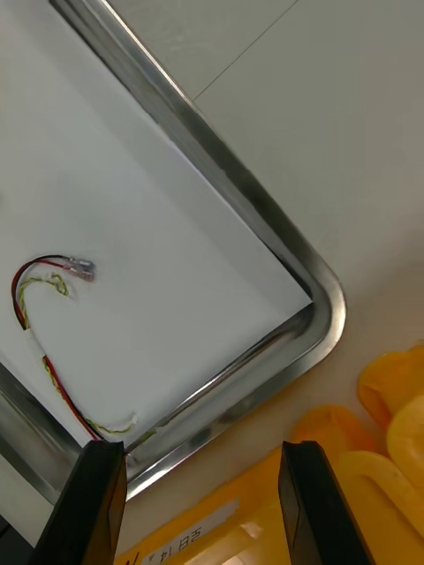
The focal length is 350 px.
- pixel x=205, y=159 depth value: 0.21 m
- pixel x=119, y=431 depth value: 0.27 m
- pixel x=174, y=446 depth value: 0.24 m
- pixel x=255, y=274 depth value: 0.24 m
- pixel x=241, y=109 depth value: 0.23 m
